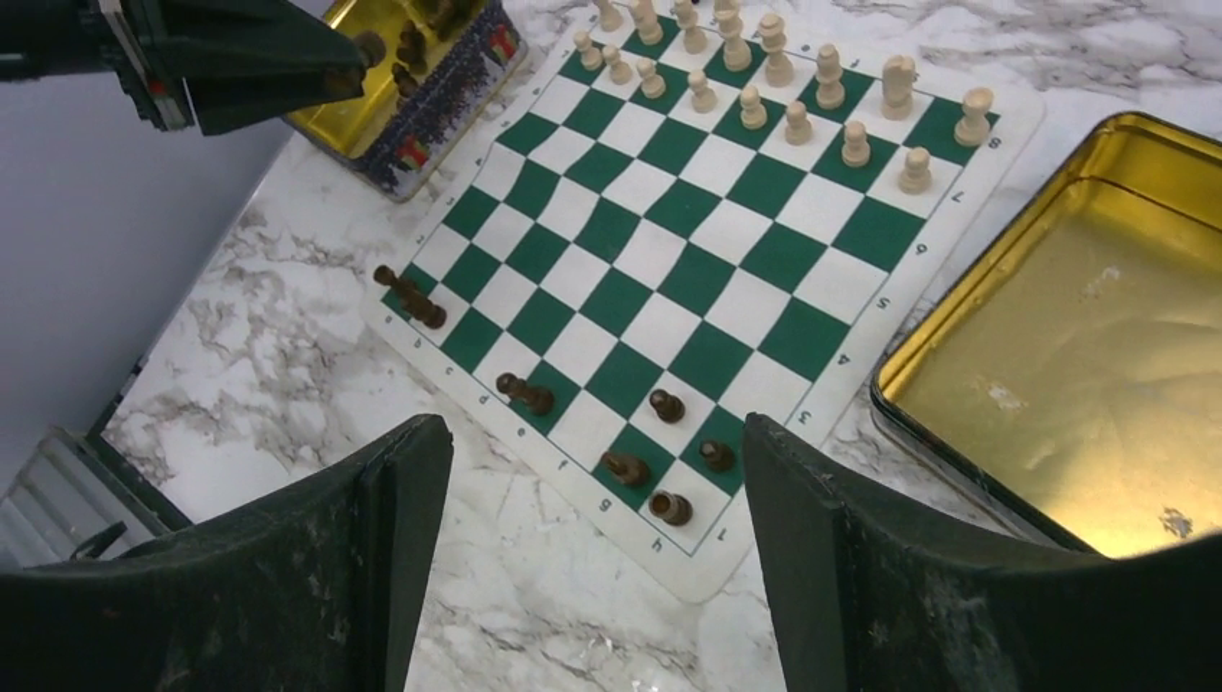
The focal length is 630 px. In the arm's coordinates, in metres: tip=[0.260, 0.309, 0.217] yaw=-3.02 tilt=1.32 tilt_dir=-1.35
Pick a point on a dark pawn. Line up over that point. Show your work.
Dark pawn: pixel (536, 397)
Where the gripper would land: (745, 539)
Offset right in the image ≈ -0.113 m
Offset up in the image ≈ 0.086 m
Image right, in the arm's axes = (cos(yaw), sin(yaw)) = (cos(-3.02), sin(-3.02)) = (-0.993, -0.121)
Image up, in the arm's axes = (-sin(yaw), cos(yaw)) = (0.121, -0.993)
Move = offset right · image right + offset up · image up = -0.113 · (-0.993, -0.121) + 0.086 · (0.121, -0.993) = (0.123, -0.072) m
New position = tip + move = (0.260, 0.309) + (0.123, -0.072) = (0.383, 0.237) m
Length of the move = √(0.123² + (-0.072)²) = 0.143 m
Lined up to begin with (within 0.02 m)? 0.143 ≥ 0.02, so no
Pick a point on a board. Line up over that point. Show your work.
Board: pixel (650, 251)
Where the gripper would land: (745, 539)
Offset right in the image ≈ -0.042 m
Offset up in the image ≈ 0.177 m
Image right, in the arm's axes = (cos(yaw), sin(yaw)) = (cos(-3.02), sin(-3.02)) = (-0.993, -0.121)
Image up, in the arm's axes = (-sin(yaw), cos(yaw)) = (0.121, -0.993)
Move = offset right · image right + offset up · image up = -0.042 · (-0.993, -0.121) + 0.177 · (0.121, -0.993) = (0.063, -0.171) m
New position = tip + move = (0.260, 0.309) + (0.063, -0.171) = (0.323, 0.138) m
Length of the move = √(0.063² + (-0.171)²) = 0.182 m
Lined up to begin with (within 0.02 m)? 0.182 ≥ 0.02, so no
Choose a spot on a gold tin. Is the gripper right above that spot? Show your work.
Gold tin: pixel (1049, 382)
Where the gripper would land: (745, 539)
Offset right in the image ≈ 0.150 m
Offset up in the image ≈ 0.061 m
Image right, in the arm's axes = (cos(yaw), sin(yaw)) = (cos(-3.02), sin(-3.02)) = (-0.993, -0.121)
Image up, in the arm's axes = (-sin(yaw), cos(yaw)) = (0.121, -0.993)
Move = offset right · image right + offset up · image up = 0.150 · (-0.993, -0.121) + 0.061 · (0.121, -0.993) = (-0.142, -0.079) m
New position = tip + move = (0.260, 0.309) + (-0.142, -0.079) = (0.118, 0.230) m
Length of the move = √((-0.142)² + (-0.079)²) = 0.162 m
Lined up (within 0.02 m)? 0.162 ≥ 0.02, so no
